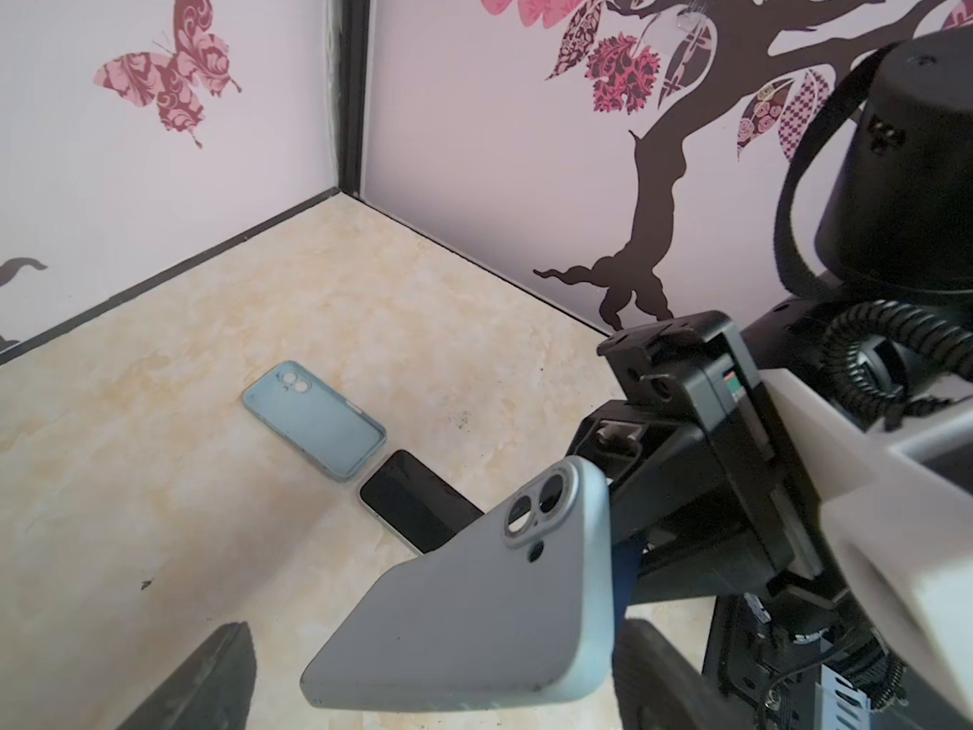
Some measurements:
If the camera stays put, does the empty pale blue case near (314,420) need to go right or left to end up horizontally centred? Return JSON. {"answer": "right"}
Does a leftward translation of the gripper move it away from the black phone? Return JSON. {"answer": false}
